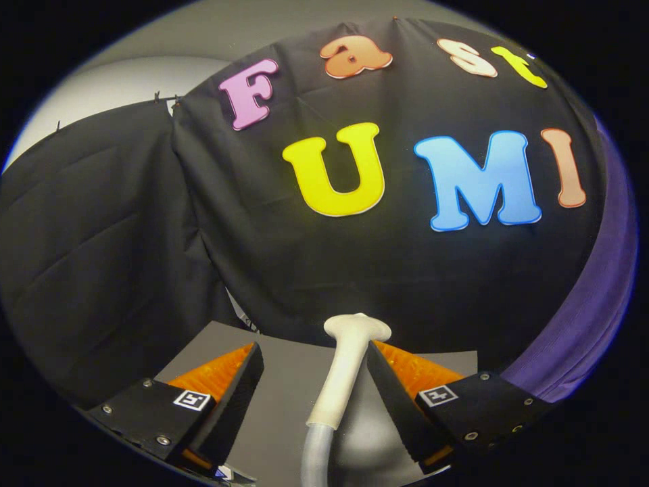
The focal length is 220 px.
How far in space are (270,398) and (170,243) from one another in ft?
2.75

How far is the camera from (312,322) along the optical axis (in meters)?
0.91

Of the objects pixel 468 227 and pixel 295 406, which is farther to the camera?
pixel 468 227

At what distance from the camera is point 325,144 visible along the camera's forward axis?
2.225 ft

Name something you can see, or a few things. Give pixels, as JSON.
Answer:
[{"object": "steamer handle", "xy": [345, 365]}]

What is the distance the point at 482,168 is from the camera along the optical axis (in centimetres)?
49.4

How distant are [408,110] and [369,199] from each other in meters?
0.37

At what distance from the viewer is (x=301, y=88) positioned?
602mm

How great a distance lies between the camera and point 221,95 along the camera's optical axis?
0.66 metres

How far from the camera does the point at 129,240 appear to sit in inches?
24.70

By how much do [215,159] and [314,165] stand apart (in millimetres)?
437

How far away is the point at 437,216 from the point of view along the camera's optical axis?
623mm

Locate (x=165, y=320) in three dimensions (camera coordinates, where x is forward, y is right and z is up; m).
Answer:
(0.720, -0.680, -0.374)

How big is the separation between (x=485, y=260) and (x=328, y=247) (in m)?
0.56

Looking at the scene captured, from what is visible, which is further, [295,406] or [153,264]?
[153,264]

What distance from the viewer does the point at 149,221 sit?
27.68 inches

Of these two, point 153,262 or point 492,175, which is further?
point 153,262

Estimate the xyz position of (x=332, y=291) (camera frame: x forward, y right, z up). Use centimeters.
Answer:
(85.2, 3.2, -21.7)
